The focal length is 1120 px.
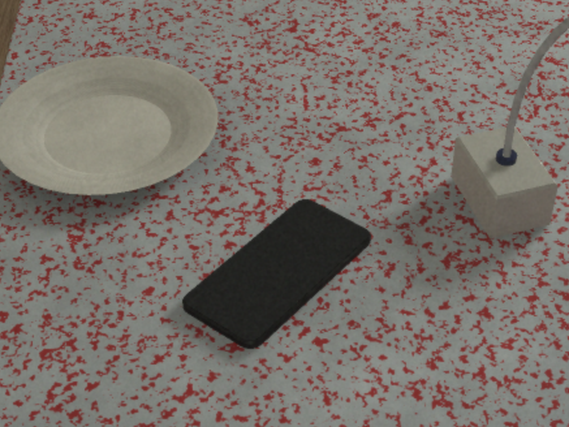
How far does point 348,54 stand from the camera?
1.054 m

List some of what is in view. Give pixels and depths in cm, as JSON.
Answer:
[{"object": "plate", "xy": [104, 125], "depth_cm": 97.2}, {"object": "phone", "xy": [276, 274], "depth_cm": 83.2}]

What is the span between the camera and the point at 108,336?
2.624 ft

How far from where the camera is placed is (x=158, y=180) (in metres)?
0.898

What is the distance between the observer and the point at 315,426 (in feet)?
2.421

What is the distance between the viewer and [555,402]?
2.455 feet

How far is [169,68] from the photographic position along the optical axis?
1.011 metres

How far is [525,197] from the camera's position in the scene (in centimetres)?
84.6

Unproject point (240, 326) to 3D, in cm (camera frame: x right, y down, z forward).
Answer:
(-3.1, 8.0, 79.4)

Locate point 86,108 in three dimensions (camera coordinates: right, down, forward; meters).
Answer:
(-0.172, -0.091, 0.990)

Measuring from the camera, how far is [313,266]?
32.96 inches
